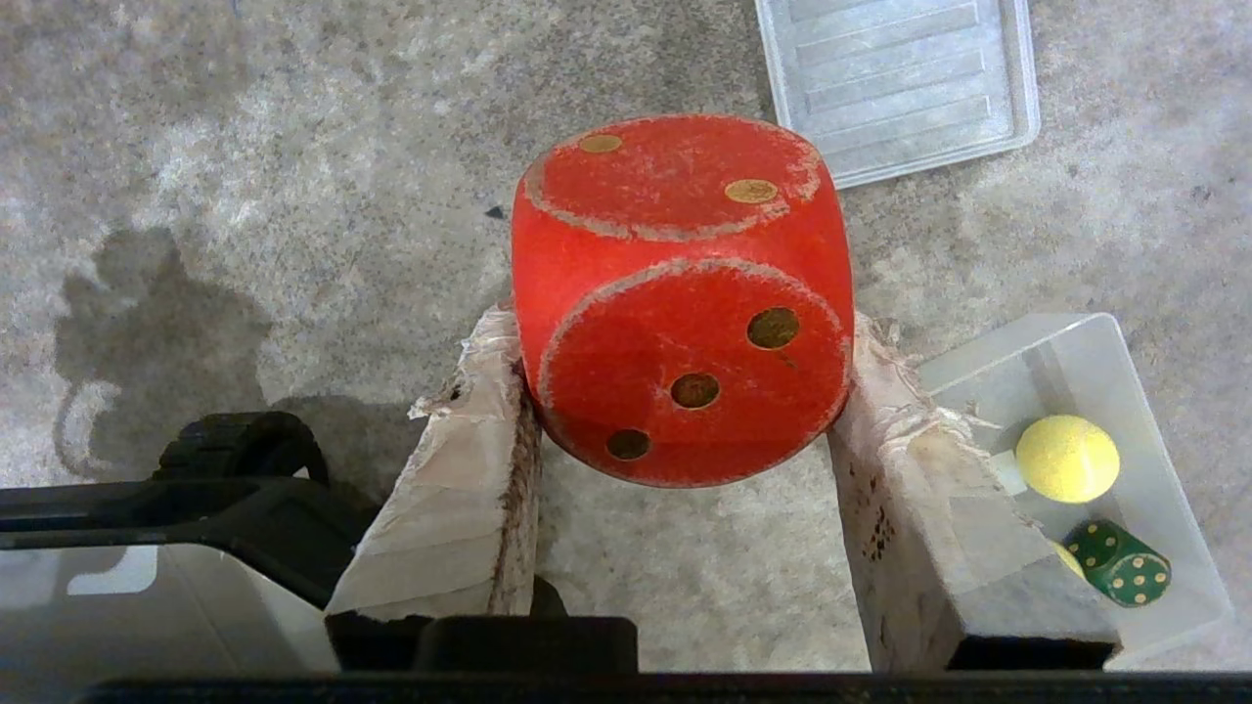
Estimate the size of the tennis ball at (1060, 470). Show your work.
Real span ≈ 6.6 cm
Edges: (1046, 498), (1088, 420)
Apparent span = √((1088 − 1046)² + (498 − 420)²) = 89 px
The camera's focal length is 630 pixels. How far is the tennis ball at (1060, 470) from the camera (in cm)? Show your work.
Distance from the camera = focal length × real span ÷ apparent span = 630 × 6.6 ÷ 89 = 46.7 cm
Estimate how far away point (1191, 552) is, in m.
0.45
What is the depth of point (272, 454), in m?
0.48
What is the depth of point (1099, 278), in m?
0.48
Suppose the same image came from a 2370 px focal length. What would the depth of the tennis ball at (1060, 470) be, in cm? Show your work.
Distance from the camera = focal length × real span ÷ apparent span = 2370 × 6.6 ÷ 89 = 175.8 cm
